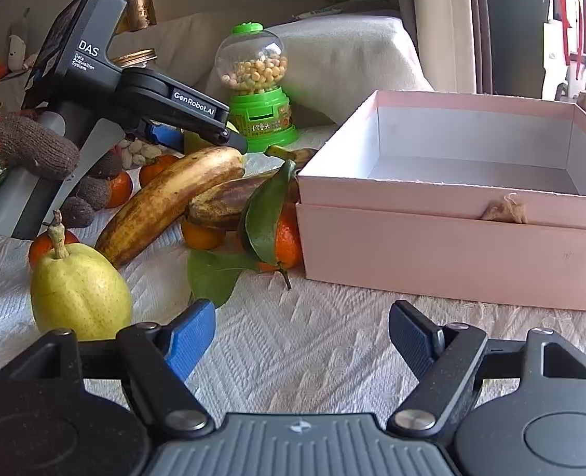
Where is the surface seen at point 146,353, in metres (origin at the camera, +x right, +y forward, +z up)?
(-0.032, 0.079, -0.026)

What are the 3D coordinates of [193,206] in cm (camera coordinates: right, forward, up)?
(-6.2, 23.5, 1.9)

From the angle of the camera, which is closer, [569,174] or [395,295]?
[395,295]

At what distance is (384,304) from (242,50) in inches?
13.26

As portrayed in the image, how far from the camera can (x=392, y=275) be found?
0.672 ft

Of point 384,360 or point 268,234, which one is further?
point 268,234

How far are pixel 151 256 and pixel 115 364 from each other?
20.6 centimetres

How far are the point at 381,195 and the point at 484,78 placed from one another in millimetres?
553

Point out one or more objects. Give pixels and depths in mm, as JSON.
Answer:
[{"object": "pink box", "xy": [477, 249], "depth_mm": 177}]

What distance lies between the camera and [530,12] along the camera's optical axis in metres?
0.75

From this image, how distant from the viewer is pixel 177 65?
1124 mm

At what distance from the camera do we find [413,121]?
0.34 m

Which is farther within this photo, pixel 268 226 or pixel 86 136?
pixel 86 136

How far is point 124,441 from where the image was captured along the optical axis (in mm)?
50

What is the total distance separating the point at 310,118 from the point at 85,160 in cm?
30.8

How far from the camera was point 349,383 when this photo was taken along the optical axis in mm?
167

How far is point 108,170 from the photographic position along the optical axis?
26.7 centimetres

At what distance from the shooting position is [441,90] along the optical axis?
57.8 cm
